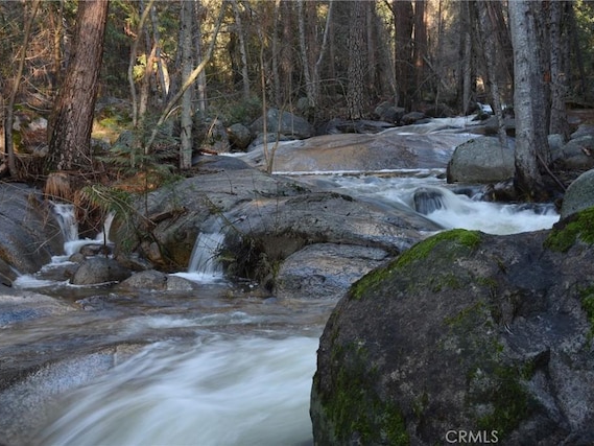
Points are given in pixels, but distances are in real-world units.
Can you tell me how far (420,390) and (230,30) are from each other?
2748 centimetres

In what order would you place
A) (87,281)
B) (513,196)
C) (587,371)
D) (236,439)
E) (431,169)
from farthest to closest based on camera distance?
(431,169)
(513,196)
(87,281)
(236,439)
(587,371)

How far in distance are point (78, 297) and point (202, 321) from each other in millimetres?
2038

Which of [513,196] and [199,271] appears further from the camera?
[513,196]

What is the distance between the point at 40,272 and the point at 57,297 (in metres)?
1.35

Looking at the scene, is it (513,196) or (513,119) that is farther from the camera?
(513,119)

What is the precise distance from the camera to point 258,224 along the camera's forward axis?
8090 millimetres

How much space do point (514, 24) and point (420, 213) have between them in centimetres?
327

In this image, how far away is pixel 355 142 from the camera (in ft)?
55.1

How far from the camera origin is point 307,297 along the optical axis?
6.55 metres

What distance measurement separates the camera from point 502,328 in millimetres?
2414

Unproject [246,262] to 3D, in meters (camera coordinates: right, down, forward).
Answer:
(-0.65, 0.51, 8.01)

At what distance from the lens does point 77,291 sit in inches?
289

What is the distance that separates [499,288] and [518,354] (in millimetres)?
348

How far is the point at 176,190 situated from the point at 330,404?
22.2 feet

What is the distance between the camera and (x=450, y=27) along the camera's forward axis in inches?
2289

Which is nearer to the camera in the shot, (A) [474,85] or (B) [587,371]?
(B) [587,371]

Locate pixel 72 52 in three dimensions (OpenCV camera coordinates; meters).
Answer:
(-3.78, -2.87, 10.49)

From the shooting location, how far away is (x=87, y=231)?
967 centimetres

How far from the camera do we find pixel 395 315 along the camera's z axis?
269 cm

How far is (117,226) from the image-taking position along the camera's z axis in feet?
30.7

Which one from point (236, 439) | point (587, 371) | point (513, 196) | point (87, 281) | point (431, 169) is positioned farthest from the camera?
point (431, 169)

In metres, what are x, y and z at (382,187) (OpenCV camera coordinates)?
(1.68, -0.70, 12.18)
